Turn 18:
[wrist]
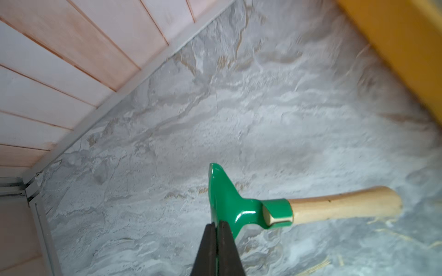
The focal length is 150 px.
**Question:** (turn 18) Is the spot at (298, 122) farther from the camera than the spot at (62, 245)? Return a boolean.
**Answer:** false

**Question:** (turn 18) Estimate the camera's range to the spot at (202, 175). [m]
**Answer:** 0.220 meters

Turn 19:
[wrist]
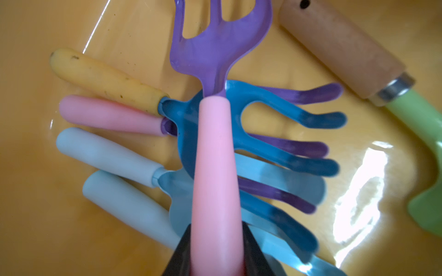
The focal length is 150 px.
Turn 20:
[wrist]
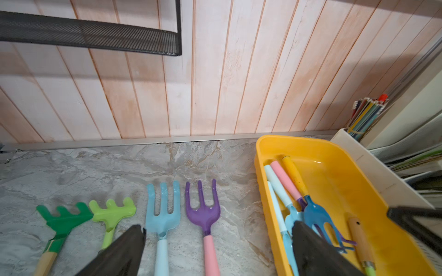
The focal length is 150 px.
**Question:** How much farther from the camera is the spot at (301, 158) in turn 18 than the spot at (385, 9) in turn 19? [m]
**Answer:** 0.094 meters

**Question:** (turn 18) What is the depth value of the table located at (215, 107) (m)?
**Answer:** 0.234 meters

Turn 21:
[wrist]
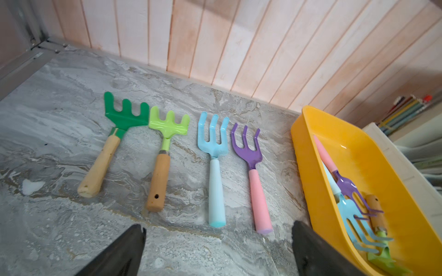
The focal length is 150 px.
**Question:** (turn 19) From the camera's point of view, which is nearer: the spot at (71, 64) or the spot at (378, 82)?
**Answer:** the spot at (378, 82)

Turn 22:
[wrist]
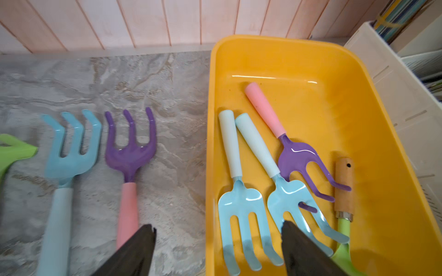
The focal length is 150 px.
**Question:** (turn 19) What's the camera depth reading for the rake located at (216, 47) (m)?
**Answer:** 0.102 meters

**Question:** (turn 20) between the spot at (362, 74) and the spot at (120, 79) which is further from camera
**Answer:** the spot at (362, 74)

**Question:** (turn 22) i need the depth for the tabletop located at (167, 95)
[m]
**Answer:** 0.278 meters

